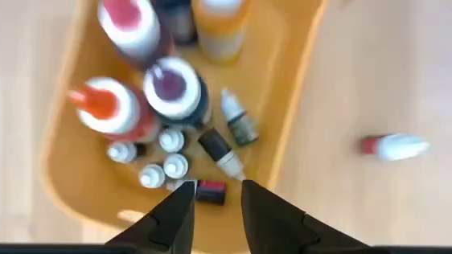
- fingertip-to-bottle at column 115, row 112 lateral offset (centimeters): 5 to the left
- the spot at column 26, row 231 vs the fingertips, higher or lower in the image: lower
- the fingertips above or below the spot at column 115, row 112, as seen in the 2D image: below
